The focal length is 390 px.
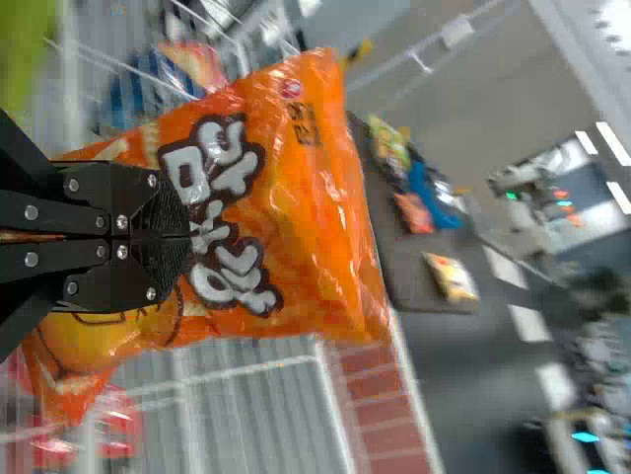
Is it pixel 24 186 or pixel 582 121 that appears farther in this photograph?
pixel 582 121

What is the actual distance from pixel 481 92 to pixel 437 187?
0.427 meters

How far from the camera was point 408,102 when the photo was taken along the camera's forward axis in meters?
1.802

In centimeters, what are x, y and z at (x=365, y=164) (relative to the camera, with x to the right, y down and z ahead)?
(15.7, -24.5, 135.3)

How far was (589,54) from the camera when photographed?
319mm

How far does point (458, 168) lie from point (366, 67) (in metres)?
0.733

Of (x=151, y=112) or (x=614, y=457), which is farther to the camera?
(x=614, y=457)

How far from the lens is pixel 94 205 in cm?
12.2

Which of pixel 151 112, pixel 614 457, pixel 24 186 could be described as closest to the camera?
pixel 24 186

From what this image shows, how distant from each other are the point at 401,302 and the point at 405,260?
0.184 m

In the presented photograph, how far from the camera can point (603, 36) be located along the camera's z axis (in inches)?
12.44

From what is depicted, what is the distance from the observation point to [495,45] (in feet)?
5.147

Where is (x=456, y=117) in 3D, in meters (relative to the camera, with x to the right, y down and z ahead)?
(0.601, -0.517, 1.698)

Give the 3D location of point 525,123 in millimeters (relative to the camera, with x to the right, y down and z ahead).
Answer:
(977, -529, 1840)

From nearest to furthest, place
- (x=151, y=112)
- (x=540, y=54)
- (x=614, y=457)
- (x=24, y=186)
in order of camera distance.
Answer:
(x=24, y=186)
(x=151, y=112)
(x=540, y=54)
(x=614, y=457)

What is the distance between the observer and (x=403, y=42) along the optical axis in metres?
1.896

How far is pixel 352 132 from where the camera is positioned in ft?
4.575

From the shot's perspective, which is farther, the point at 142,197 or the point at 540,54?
the point at 540,54

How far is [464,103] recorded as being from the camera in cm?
164.5

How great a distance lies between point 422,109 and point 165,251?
1.784m

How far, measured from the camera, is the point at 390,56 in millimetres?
1940

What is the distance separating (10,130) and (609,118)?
0.370 m

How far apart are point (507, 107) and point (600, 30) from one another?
1.560 meters
